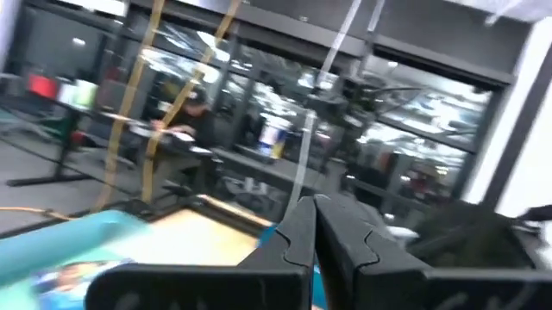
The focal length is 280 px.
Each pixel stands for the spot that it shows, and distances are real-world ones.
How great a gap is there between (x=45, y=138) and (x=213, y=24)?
2.936m

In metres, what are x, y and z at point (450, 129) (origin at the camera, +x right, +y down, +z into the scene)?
(2.166, -0.355, 3.484)

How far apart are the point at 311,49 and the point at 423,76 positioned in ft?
4.740

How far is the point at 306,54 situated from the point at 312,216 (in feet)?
12.472

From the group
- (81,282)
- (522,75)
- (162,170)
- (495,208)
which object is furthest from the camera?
(522,75)

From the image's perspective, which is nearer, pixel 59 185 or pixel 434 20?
pixel 59 185

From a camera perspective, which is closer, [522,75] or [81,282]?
[81,282]

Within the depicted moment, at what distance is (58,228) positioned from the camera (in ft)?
1.288

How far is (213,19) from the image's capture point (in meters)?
3.753

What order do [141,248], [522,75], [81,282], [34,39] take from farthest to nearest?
[34,39] > [522,75] > [141,248] > [81,282]

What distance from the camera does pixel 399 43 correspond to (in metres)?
3.343

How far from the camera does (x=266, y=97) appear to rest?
138.7 cm

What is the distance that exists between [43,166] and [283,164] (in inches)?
123.83

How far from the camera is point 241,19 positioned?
371.5 centimetres

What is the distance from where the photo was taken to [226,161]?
3.757 ft

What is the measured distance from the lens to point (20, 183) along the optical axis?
2.503 m

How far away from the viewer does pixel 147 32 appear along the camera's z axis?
3864mm

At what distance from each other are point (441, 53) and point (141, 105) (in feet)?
12.771

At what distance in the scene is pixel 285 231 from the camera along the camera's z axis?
0.239 ft

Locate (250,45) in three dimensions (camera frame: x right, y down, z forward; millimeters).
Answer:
(-377, -1528, 3774)

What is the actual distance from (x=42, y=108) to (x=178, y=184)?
2.668 meters

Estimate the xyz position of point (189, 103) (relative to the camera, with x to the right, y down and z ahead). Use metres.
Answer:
(-1.031, -0.626, 3.227)

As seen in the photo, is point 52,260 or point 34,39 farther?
point 34,39
